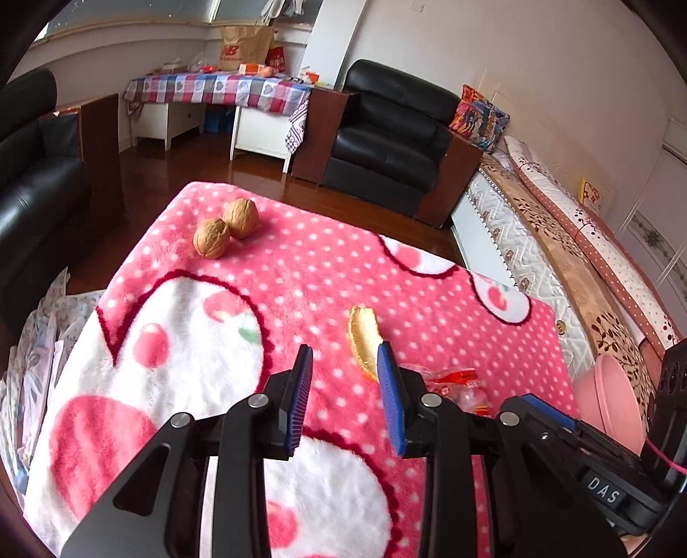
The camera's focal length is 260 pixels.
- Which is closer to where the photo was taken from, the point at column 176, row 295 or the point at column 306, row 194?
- The point at column 176, row 295 is closest.
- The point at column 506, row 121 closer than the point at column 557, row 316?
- no
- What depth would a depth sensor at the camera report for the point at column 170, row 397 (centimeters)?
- Somewhere near 12.7 cm.
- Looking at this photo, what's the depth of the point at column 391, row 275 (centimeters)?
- That's 26.4 cm.
